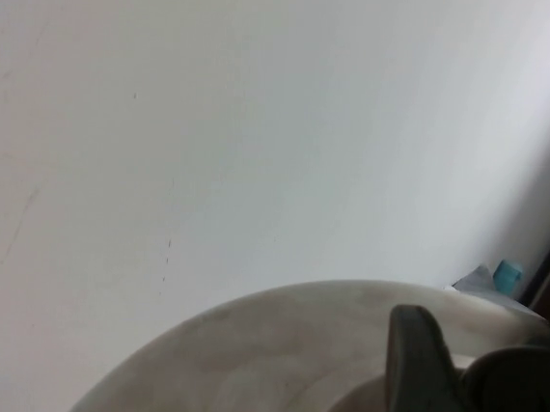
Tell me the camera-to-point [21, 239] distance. About 15.8 in
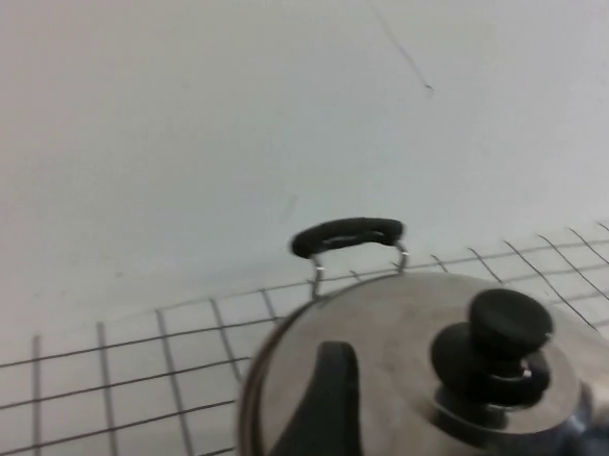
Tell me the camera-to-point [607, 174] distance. About 26.3 in
